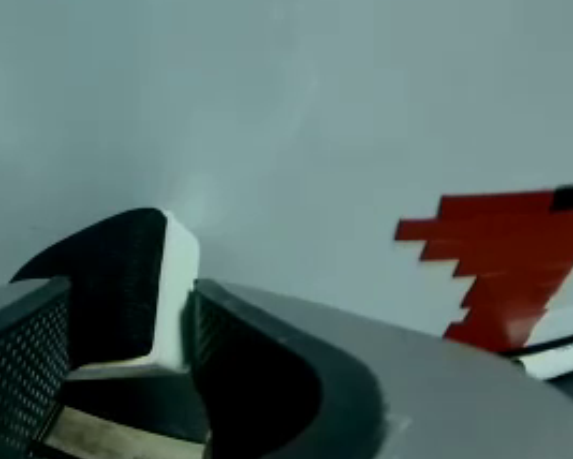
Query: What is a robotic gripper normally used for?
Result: It is normally used for grasping and holding objects.
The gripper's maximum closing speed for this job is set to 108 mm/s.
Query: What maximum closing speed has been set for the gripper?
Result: The maximum closing speed is set to 108 mm/s.
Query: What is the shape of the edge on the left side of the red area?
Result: Jagged and stepped.
Query: How far is the surface at (292, 239) from me, looking through this camera, in m?
Result: around 0.126 metres
Query: Estimate depth: the eraser located at (138, 292). [m]
Result: around 0.094 metres
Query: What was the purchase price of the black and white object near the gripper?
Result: The photo cannot show its price.
Query: Work out how far the surface at (290, 89) is from the camera's viewpoint. [m]
Result: around 0.093 metres
